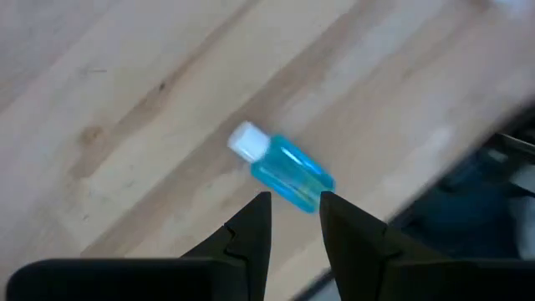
In reality, the white cap is 0.028 meters wide.
The camera's distance to the white cap comes out to 0.188 meters.
